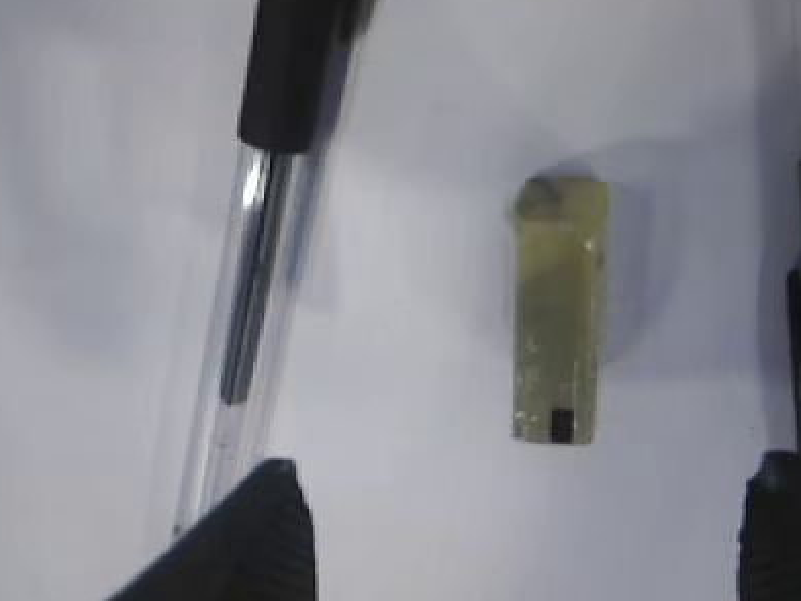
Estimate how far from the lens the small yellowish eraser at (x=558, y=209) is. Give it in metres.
0.132 meters
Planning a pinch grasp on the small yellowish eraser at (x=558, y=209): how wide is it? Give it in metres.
0.012 meters
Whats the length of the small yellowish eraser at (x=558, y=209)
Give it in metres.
0.037 meters
